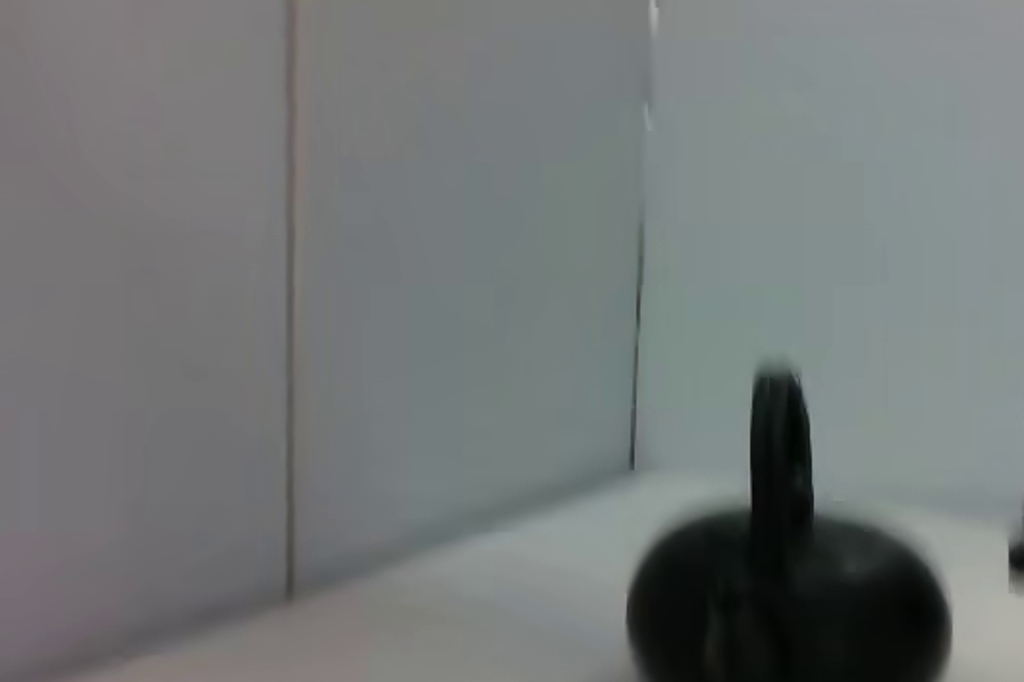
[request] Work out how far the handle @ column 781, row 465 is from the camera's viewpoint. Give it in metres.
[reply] 0.451
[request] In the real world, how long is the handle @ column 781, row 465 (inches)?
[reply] 3.3
